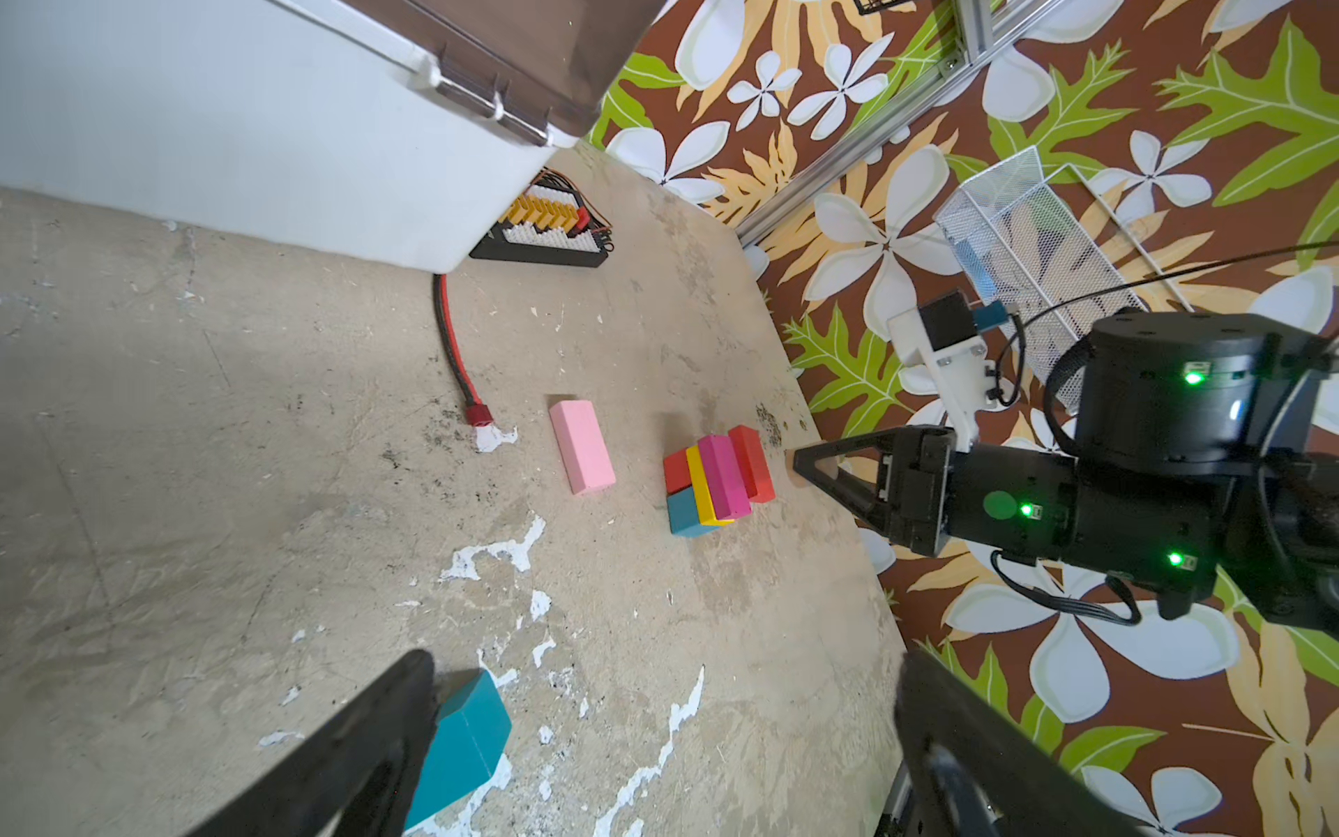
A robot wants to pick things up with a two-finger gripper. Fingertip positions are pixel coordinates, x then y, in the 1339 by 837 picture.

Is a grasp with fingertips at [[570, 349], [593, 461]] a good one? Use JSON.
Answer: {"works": false, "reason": "finger_hits_object"}

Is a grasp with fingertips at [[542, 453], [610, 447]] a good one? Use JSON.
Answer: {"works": true}

